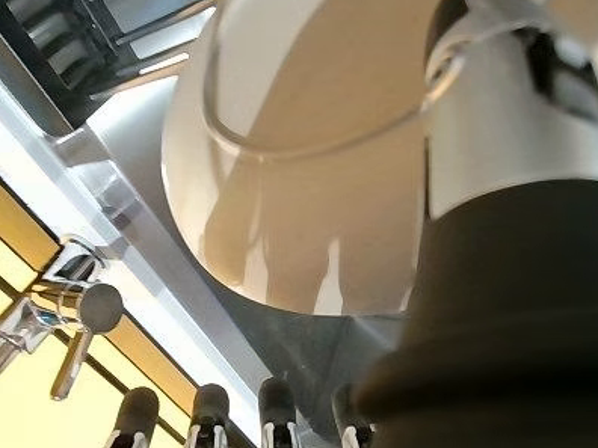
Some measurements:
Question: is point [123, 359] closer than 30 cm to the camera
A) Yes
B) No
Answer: B

